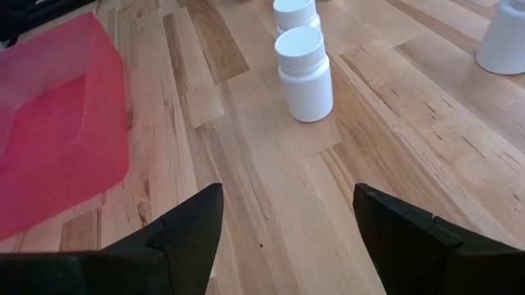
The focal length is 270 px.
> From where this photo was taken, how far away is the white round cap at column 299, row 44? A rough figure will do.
Approximately 18 cm.
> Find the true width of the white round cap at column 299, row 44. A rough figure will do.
Approximately 3 cm.
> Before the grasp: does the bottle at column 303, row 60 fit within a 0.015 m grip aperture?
No.
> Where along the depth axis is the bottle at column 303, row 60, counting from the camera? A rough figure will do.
Approximately 18 cm.
